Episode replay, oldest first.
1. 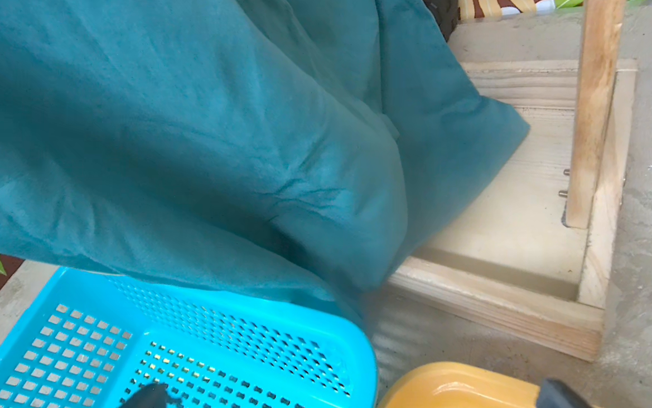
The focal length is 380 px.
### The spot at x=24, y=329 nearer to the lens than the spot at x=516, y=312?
no

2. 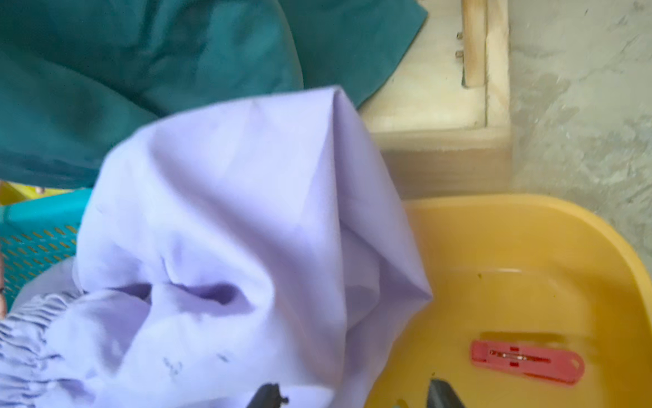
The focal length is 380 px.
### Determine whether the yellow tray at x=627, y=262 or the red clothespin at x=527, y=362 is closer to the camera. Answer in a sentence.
Between the yellow tray at x=627, y=262 and the red clothespin at x=527, y=362, the lens is nearest to the yellow tray.

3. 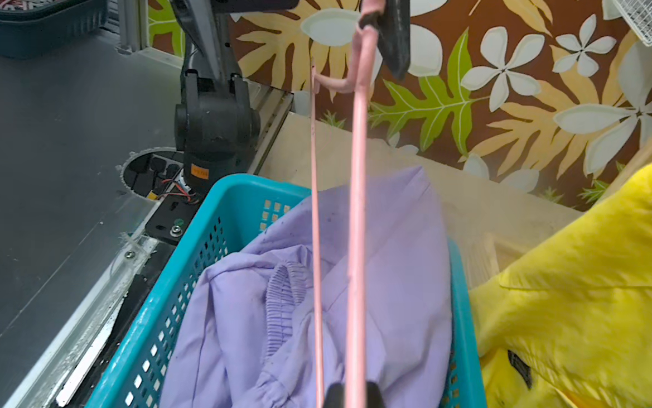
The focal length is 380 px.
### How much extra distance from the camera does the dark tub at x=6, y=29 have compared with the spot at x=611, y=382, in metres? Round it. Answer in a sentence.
Relative to the camera, the dark tub at x=6, y=29 is deeper than the spot at x=611, y=382 by 0.38 m.

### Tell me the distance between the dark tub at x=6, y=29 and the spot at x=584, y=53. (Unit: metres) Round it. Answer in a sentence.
Between the dark tub at x=6, y=29 and the spot at x=584, y=53, the distance is 0.90 m.

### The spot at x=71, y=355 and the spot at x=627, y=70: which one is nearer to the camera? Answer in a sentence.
Between the spot at x=71, y=355 and the spot at x=627, y=70, the one that comes first in depth is the spot at x=71, y=355.

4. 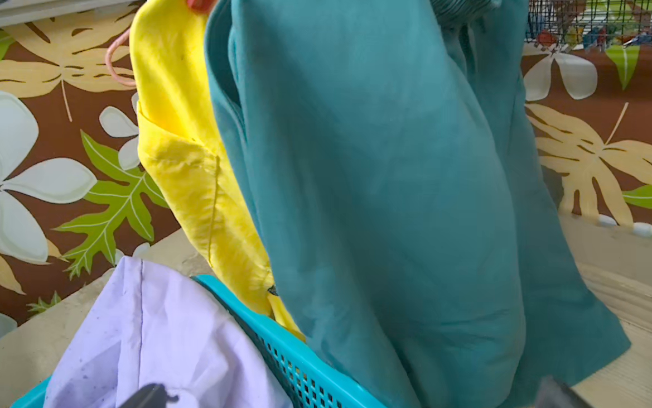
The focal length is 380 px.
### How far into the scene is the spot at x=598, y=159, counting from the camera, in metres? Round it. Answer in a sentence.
Seen from the camera, the spot at x=598, y=159 lies at a depth of 0.54 m.

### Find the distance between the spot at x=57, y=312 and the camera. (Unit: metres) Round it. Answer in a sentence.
Relative to the camera, the spot at x=57, y=312 sits at a depth of 0.65 m.

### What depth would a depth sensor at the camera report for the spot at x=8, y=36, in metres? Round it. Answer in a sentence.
Measured from the camera, the spot at x=8, y=36 is 0.58 m away.

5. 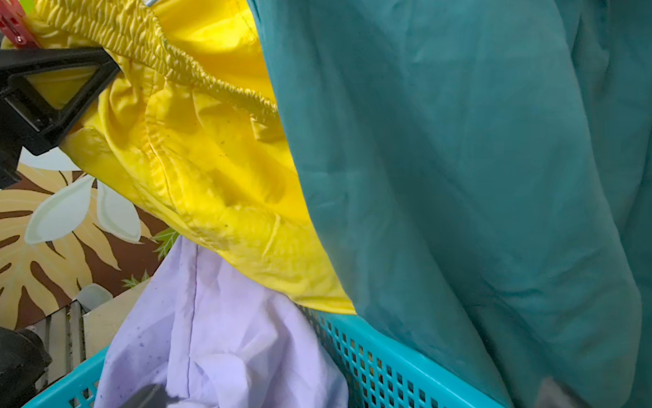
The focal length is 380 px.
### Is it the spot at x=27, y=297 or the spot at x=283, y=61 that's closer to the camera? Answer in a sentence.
When the spot at x=27, y=297 and the spot at x=283, y=61 are compared by distance to the camera, the closer is the spot at x=283, y=61.

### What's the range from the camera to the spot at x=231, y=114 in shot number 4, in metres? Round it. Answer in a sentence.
The image puts the spot at x=231, y=114 in shot number 4 at a depth of 0.15 m.

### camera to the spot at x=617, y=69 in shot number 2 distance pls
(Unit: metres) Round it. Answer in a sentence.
Measured from the camera, the spot at x=617, y=69 in shot number 2 is 0.28 m away.

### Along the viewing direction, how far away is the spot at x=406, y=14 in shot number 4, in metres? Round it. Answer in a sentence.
The distance from the camera to the spot at x=406, y=14 in shot number 4 comes out to 0.14 m.

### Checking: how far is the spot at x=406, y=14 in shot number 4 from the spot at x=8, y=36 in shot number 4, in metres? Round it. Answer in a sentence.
A string stretched from the spot at x=406, y=14 in shot number 4 to the spot at x=8, y=36 in shot number 4 would measure 0.68 m.

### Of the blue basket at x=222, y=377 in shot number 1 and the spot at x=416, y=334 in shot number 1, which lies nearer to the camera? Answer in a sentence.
Of the blue basket at x=222, y=377 in shot number 1 and the spot at x=416, y=334 in shot number 1, the shallower in depth is the spot at x=416, y=334 in shot number 1.

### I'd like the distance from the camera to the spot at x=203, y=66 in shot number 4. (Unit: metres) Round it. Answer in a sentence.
The distance between the lens and the spot at x=203, y=66 in shot number 4 is 0.20 m.

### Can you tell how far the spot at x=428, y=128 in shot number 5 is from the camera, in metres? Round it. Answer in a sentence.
Measured from the camera, the spot at x=428, y=128 in shot number 5 is 0.16 m away.

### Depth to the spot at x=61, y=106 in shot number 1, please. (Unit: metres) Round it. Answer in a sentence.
The distance from the camera to the spot at x=61, y=106 in shot number 1 comes out to 0.14 m.

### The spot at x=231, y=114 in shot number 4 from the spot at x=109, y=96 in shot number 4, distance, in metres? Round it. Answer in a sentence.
Between the spot at x=231, y=114 in shot number 4 and the spot at x=109, y=96 in shot number 4, the distance is 0.65 m.

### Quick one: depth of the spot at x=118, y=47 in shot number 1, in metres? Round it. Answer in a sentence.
The camera is separated from the spot at x=118, y=47 in shot number 1 by 0.12 m.

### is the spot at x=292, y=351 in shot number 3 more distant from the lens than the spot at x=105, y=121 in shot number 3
no

